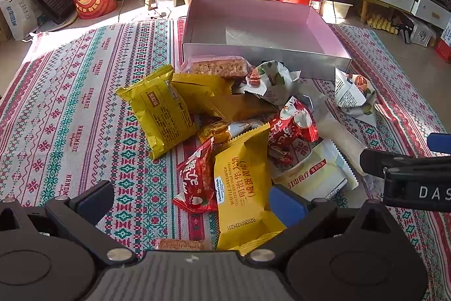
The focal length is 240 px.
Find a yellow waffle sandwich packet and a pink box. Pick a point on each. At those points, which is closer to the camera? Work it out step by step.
Yellow waffle sandwich packet: at (160, 109), depth ≈ 23.6 cm
Pink box: at (259, 30), depth ≈ 40.9 cm
Compare the depths: 23.6 < 40.9
Answer: yellow waffle sandwich packet
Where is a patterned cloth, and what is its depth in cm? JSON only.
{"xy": [60, 132], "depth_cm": 27.8}
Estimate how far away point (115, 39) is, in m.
0.410
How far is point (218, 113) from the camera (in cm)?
23.0
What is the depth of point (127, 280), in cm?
4.9
